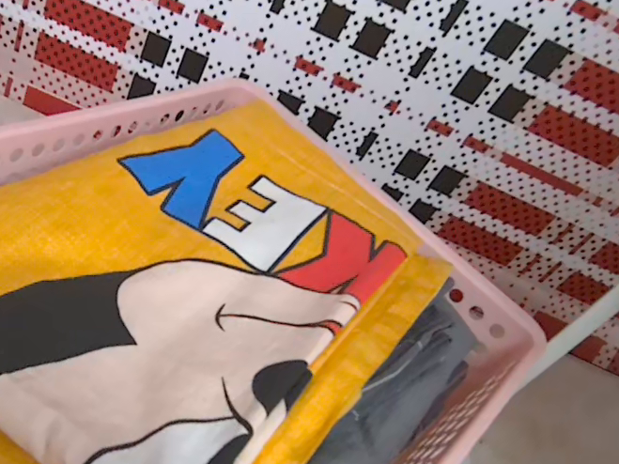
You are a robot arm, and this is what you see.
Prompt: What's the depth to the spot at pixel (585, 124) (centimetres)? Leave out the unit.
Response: 54

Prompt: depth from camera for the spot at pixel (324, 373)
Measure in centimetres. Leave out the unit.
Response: 28

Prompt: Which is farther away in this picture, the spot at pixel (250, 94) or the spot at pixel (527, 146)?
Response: spot at pixel (527, 146)

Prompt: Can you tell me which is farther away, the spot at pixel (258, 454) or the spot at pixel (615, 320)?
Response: spot at pixel (615, 320)

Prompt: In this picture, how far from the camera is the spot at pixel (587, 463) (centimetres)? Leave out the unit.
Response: 50

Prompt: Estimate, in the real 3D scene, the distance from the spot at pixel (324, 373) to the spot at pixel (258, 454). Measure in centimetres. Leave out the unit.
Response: 5

